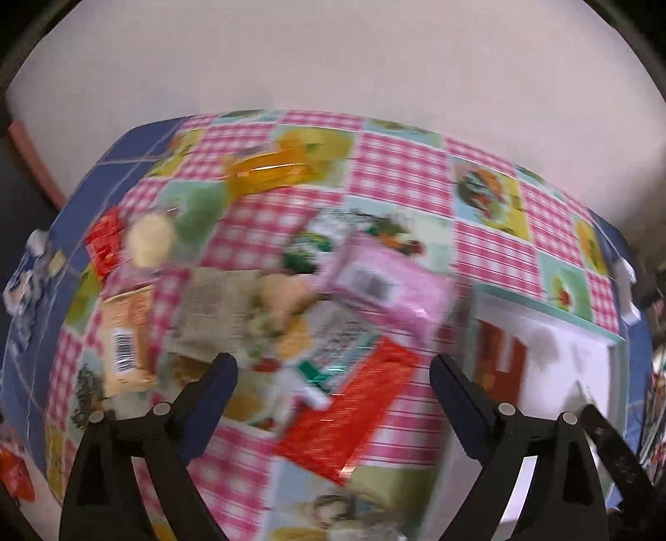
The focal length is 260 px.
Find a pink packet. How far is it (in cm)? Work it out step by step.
Position in the image: (375, 276)
Edge pixels: (378, 310), (409, 258)
Span in the image = √((409 - 378)² + (310 - 258)²) = 61 px
Real span ≈ 4.7 cm
Distance = focal length · real span / span in the image = 260 · 4.7 / 61 = 20.0 cm
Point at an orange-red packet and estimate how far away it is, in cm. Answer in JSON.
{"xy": [327, 442], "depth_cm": 15.6}
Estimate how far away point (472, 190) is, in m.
0.276
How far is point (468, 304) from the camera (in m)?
0.195
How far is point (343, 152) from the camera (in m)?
0.293
